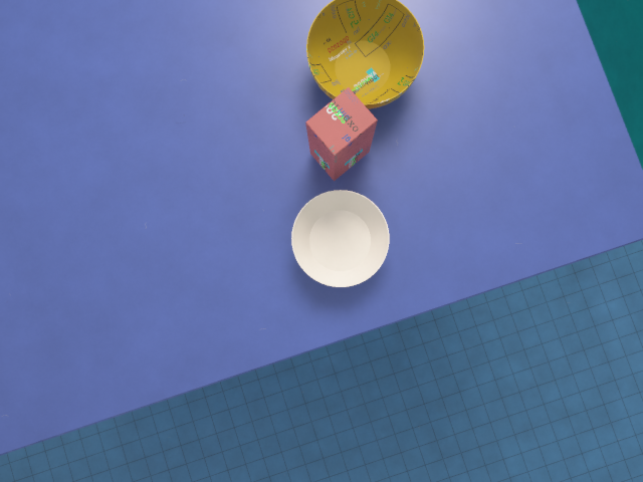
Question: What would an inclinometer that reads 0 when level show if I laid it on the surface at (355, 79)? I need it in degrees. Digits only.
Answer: 0

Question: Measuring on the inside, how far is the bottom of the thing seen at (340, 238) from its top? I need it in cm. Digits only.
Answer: 3

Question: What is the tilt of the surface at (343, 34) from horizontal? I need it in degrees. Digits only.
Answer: 42

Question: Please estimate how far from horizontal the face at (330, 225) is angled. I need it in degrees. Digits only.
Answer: 0

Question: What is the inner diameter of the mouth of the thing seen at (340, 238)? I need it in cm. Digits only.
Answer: 11

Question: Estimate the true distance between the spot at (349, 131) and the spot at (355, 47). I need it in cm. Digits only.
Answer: 20

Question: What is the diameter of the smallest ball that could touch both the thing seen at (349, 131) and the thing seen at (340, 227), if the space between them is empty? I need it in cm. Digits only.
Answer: 2

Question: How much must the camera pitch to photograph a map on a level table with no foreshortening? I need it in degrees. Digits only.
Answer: 5

